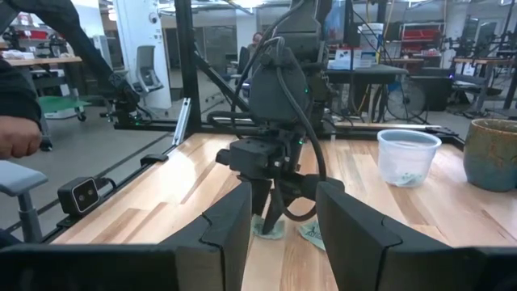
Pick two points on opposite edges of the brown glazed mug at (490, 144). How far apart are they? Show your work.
Real size ≈ 13.5 cm
Edge pixels: (490, 120), (490, 190)
Size in the image = 190 − 120 = 70 px
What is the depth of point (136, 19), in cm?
350.9
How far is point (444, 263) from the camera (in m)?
0.04
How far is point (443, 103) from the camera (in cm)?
355.7
